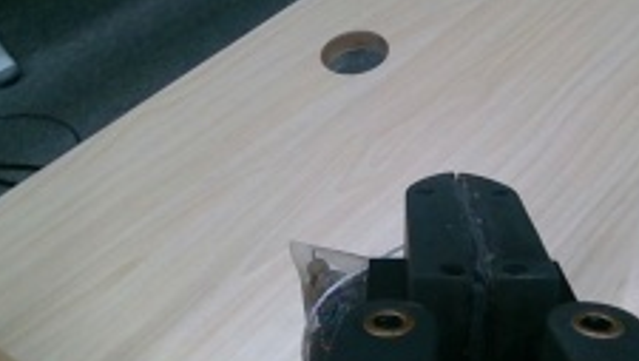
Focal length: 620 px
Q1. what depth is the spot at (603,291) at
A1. 0.296 metres

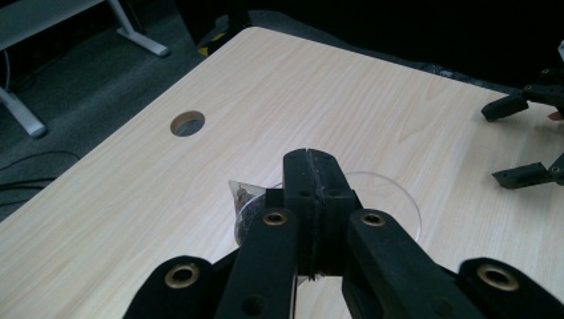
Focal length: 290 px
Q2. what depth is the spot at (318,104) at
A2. 0.402 metres

